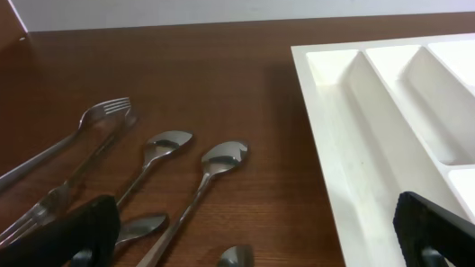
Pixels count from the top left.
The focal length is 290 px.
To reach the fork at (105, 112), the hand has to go left.
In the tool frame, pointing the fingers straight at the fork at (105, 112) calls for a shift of 0.210 metres left and 0.111 metres down.
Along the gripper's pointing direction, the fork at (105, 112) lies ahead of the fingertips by 0.282 metres.
